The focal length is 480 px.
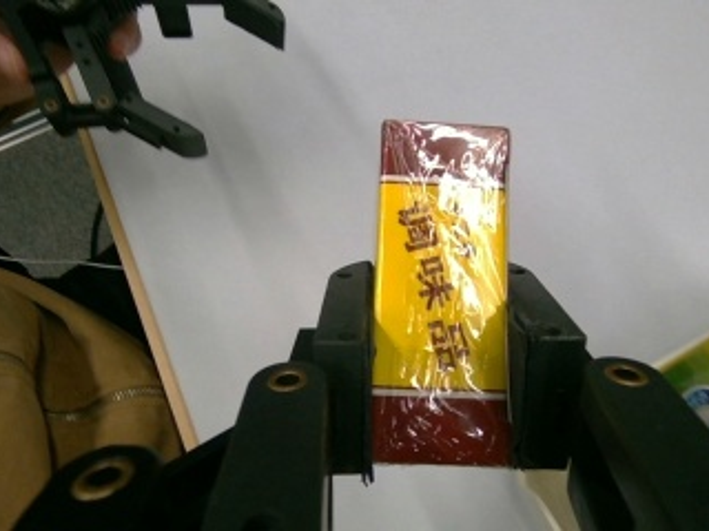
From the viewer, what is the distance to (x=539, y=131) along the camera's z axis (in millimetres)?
355

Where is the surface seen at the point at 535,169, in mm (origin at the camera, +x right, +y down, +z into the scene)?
(133, -71, 345)

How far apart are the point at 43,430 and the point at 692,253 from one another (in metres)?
0.43

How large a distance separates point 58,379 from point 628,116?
454 mm

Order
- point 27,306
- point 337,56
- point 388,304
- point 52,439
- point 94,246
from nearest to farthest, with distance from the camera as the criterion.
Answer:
point 388,304 < point 52,439 < point 27,306 < point 337,56 < point 94,246

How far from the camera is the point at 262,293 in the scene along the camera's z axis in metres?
0.34

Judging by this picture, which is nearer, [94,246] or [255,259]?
[255,259]

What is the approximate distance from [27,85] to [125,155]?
0.464ft

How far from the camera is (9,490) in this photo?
28.3 centimetres

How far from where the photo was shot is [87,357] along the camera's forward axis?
35.7 centimetres

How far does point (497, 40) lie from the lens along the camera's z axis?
1.283ft

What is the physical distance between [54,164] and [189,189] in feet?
3.80

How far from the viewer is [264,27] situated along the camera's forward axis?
0.28 meters

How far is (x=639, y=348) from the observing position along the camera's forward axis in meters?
0.29

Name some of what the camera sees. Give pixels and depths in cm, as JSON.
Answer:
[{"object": "packet", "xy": [444, 200], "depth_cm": 9.5}]

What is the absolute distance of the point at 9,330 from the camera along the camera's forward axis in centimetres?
33.6

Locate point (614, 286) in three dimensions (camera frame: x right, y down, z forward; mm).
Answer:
(172, 14, 306)

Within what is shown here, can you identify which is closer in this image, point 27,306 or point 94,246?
point 27,306
